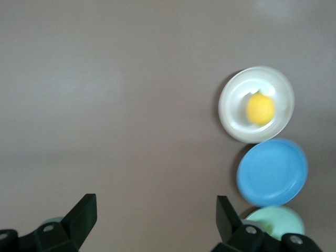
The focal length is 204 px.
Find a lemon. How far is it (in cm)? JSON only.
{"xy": [261, 108], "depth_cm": 49.6}
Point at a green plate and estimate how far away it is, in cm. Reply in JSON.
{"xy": [283, 217], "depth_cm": 60.6}
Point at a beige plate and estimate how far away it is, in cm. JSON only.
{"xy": [231, 107], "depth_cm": 54.6}
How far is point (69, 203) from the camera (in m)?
0.570
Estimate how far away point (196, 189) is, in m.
0.585
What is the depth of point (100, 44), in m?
0.512
